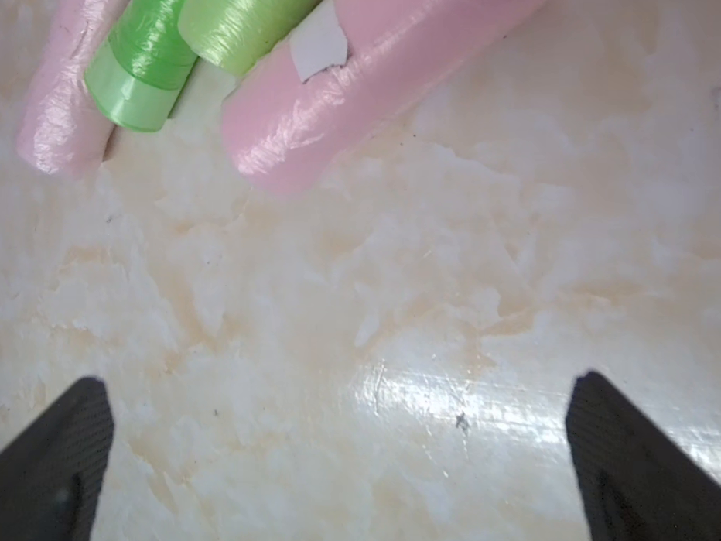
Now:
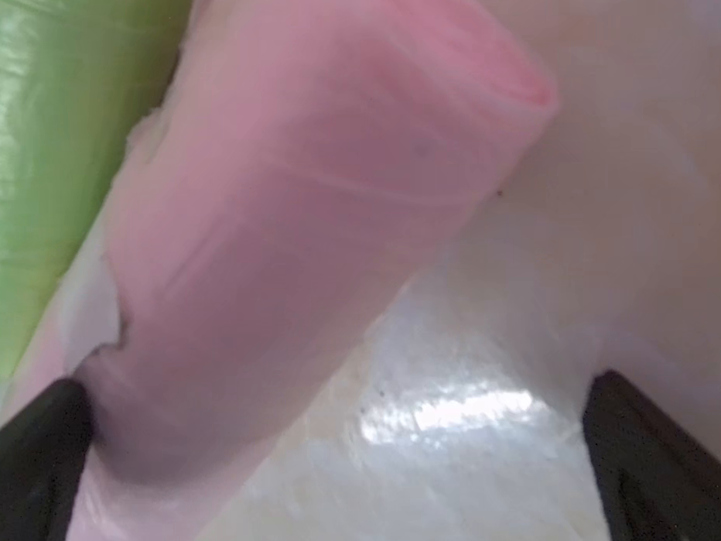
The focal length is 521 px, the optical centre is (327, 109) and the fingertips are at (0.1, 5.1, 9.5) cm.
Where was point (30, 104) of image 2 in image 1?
out of view
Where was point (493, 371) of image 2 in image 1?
[476, 128]
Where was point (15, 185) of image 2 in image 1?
out of view
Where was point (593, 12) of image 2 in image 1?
out of view
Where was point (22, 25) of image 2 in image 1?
out of view
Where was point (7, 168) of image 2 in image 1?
out of view
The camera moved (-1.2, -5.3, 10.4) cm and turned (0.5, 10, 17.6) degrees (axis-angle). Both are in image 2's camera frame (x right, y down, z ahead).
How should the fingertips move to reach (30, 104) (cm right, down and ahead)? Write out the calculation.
Same point in image 1: out of view, so can't triangulate
Estimated depth ≈ 9.0 cm
Right of the camera = (x − centre x) × depth ÷ focal length = (30 − 327) × 9.0 ÷ 521 = -5.1 cm
Down from the camera = (y − centre y) × depth ÷ focal length = (104 − 109) × 9.0 ÷ 521 = -0.1 cm
Offset = (right, down, depth) − fingertips = (-5.1, -0.1, 9.0) − (0.1, 5.1, 9.5) = (-5.2, -5.2, -0.5) cm
Between the fingers? no
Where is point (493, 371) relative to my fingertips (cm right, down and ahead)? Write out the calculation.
Same point in image 1: (476, 128)
Lens distortion: small
With the camera's turn undone = (476, 128) rotated by (-0.5, -10, -17.6) degrees = (382, 101)
Shift in y = 101 − 371 = -270 px
Pixels from centre = 101 − 109 = -8 px
Depth = (focal length × move down − pixels from centre × move ahead) ÷ shift = (521 × (-5.3) − (-8) × 10.4) ÷ (-270) = (-2761.3 − (-83.2)) ÷ (-270) = -2678.1 ÷ (-270) = 9.9 cm
Right of the camera ≈ 3.2 cm
Down from the camera ≈ 4.6 cm
Offset = (right, down, depth) − fingertips = (3.2, 4.6, 9.9) − (0.1, 5.1, 9.5) = (3.1, -0.5, 0.4) cm
Between the fingers? maybe
